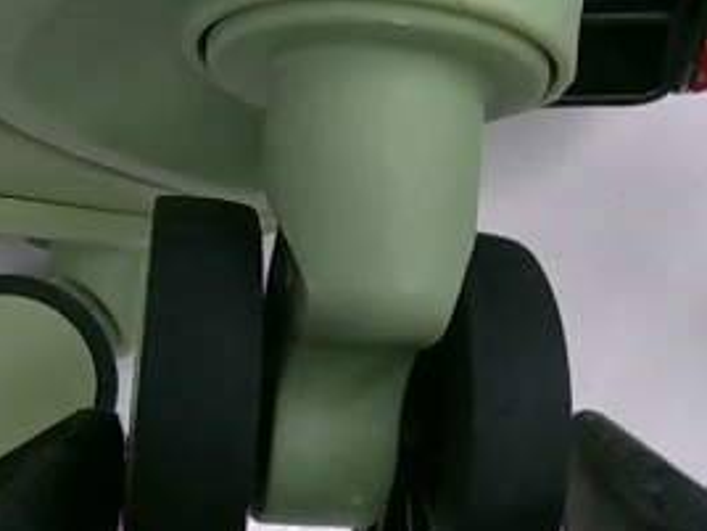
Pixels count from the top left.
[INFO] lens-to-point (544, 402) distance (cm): 11.7
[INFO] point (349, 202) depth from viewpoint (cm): 10.8
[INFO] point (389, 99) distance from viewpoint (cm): 10.6
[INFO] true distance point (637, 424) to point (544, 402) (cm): 28.9
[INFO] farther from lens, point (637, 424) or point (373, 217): point (637, 424)
